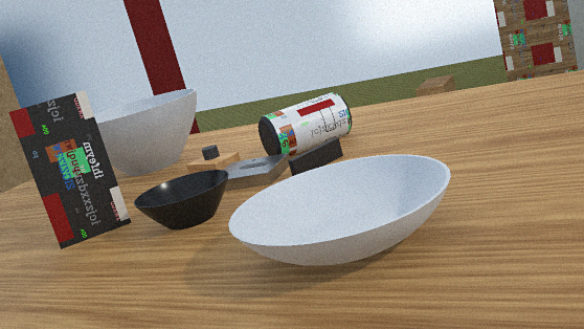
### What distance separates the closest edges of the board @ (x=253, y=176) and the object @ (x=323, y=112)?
0.008 meters

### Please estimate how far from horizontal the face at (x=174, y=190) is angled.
58 deg

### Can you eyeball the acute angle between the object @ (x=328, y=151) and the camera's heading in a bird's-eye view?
53 deg

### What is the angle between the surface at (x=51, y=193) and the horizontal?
90 deg

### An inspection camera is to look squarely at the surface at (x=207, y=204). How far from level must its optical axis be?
36 deg

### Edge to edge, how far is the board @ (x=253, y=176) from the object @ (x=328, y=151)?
0.026 meters

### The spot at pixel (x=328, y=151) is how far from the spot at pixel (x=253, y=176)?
0.100 meters

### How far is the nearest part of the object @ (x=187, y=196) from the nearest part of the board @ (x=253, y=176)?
0.038 meters

